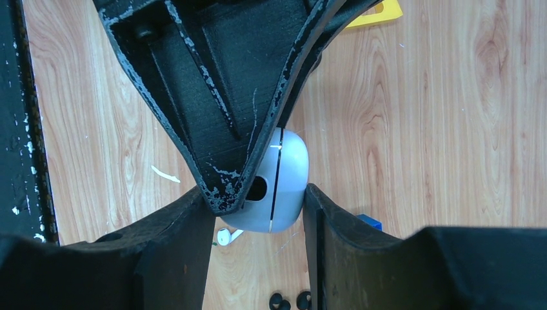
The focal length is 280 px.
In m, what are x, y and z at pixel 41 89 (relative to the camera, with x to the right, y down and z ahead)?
(-0.224, -0.063, 0.268)

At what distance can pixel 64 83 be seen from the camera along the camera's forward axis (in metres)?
0.272

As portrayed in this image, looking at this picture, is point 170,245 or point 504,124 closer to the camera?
point 170,245

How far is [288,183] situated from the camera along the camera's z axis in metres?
0.125

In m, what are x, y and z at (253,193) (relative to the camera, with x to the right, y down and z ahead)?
(-0.008, 0.018, 0.127)

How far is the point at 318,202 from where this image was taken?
10.9cm

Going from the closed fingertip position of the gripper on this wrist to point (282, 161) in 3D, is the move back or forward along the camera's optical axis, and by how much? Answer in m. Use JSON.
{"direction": "back", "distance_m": 0.026}

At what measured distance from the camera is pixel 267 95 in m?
0.095

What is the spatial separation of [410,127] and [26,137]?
0.432 m

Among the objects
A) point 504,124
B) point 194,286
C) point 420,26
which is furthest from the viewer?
point 504,124

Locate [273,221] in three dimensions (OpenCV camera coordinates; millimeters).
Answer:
(1, 32, 131)

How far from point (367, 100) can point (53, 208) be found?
14.50 inches

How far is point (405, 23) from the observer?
0.347 meters

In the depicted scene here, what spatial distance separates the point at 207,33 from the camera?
0.303 feet

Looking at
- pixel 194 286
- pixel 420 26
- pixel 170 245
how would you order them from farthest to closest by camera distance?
pixel 420 26 → pixel 194 286 → pixel 170 245

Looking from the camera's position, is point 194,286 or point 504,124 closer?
point 194,286

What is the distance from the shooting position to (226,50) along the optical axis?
0.093m

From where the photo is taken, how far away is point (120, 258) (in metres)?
0.051

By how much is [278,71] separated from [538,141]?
0.504 m

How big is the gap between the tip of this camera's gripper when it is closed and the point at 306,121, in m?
0.193

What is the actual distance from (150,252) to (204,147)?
4.8cm

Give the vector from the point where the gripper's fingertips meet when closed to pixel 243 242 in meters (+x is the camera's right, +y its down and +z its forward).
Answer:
(-0.026, 0.085, 0.172)

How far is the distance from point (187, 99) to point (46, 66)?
0.261 metres

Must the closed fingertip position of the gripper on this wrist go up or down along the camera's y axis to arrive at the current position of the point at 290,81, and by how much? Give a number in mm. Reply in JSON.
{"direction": "up", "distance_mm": 42}

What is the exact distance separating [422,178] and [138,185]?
0.352 m

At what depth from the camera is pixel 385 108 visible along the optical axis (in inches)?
13.74
